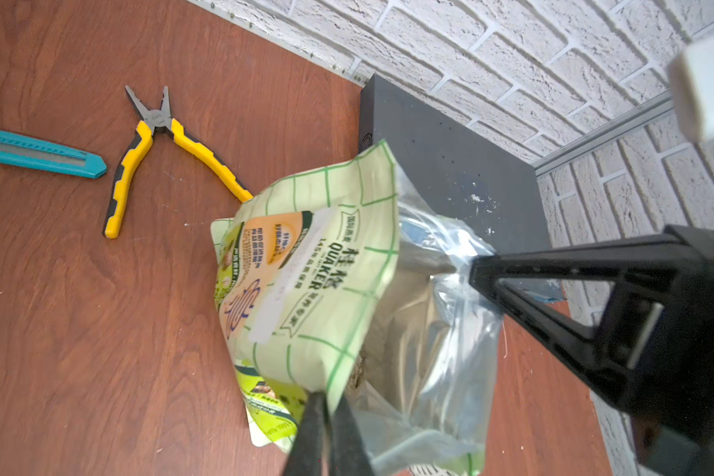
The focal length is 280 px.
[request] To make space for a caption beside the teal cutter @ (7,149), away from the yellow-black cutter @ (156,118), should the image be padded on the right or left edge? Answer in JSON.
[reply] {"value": "left"}
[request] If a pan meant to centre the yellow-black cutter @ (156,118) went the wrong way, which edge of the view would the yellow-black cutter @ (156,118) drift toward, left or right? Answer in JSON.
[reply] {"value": "left"}
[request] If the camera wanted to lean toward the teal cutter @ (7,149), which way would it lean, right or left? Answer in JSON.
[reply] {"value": "left"}
